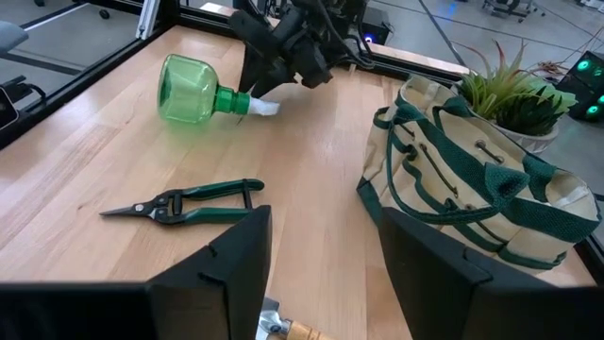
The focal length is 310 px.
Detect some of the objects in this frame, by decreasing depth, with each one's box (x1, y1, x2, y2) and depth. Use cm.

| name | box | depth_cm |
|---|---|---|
| green spray bottle | [158, 55, 279, 123] | 37.0 |
| potted succulent plant | [457, 42, 576, 153] | 33.6 |

